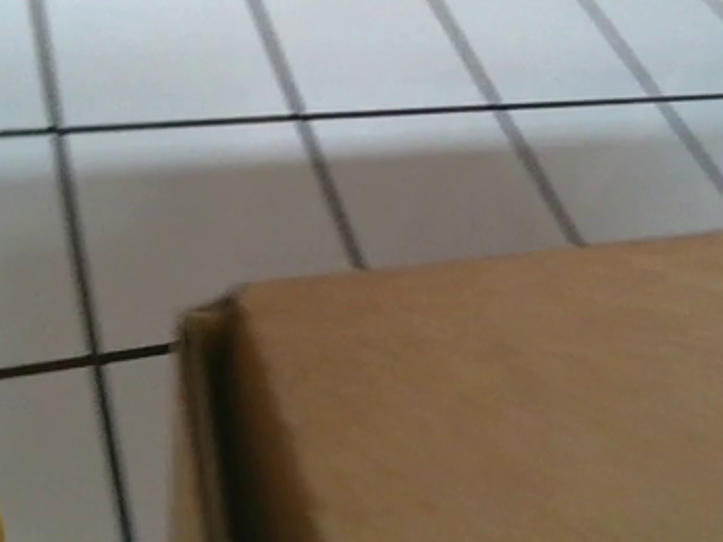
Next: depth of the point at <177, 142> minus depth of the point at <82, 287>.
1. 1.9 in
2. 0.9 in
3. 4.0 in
1
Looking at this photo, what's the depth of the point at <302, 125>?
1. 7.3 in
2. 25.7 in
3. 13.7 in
3
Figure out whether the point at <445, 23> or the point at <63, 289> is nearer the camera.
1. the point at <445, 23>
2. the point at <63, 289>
2
